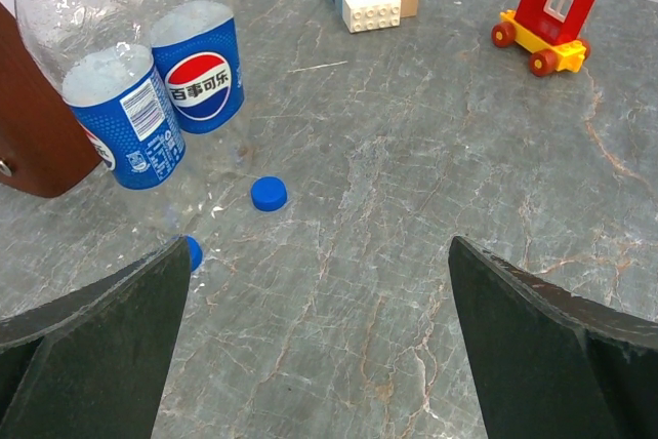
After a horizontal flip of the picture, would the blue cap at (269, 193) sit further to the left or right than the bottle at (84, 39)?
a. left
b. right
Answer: a
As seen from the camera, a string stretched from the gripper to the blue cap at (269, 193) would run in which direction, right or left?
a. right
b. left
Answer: b
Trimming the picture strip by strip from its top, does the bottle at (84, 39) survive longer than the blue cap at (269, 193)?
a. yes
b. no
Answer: b
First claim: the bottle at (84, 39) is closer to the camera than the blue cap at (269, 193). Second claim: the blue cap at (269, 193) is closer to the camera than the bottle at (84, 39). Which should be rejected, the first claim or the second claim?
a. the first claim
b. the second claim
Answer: b
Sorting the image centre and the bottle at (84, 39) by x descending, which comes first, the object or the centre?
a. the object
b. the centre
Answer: b
